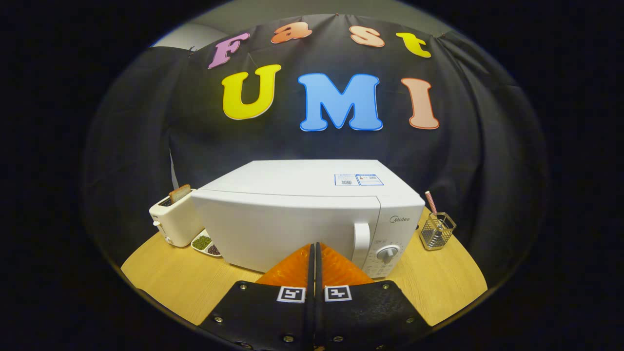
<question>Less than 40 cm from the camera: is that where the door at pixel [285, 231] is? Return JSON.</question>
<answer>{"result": true}</answer>
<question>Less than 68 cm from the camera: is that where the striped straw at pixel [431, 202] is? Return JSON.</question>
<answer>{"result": true}</answer>
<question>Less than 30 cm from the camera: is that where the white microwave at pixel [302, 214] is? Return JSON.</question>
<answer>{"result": true}</answer>
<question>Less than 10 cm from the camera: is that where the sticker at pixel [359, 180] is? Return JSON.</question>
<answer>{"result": false}</answer>
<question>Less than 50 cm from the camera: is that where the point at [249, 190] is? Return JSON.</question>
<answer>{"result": true}</answer>
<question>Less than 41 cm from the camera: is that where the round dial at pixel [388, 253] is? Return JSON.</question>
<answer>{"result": true}</answer>
